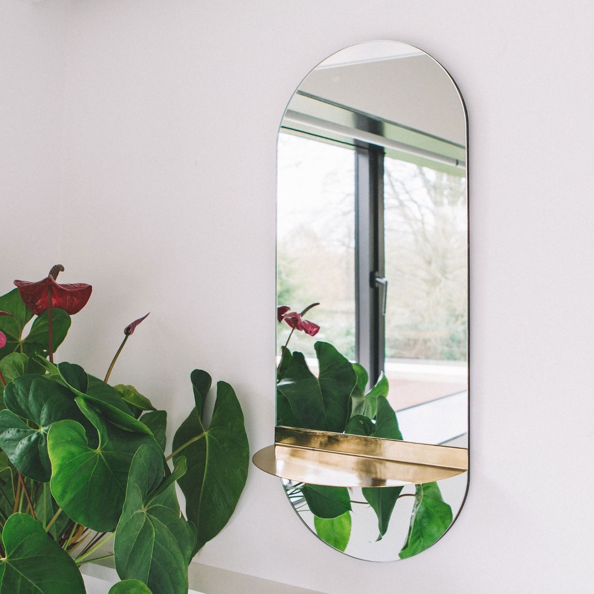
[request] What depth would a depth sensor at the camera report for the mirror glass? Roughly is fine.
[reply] Depth: 142 cm.
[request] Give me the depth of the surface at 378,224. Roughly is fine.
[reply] I'd say 141 cm.
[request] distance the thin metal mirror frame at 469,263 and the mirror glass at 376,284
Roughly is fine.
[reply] Estimated: 15 cm.
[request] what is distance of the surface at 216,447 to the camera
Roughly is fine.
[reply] The depth is 149 cm.
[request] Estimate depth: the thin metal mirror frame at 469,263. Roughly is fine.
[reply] Roughly 135 cm.
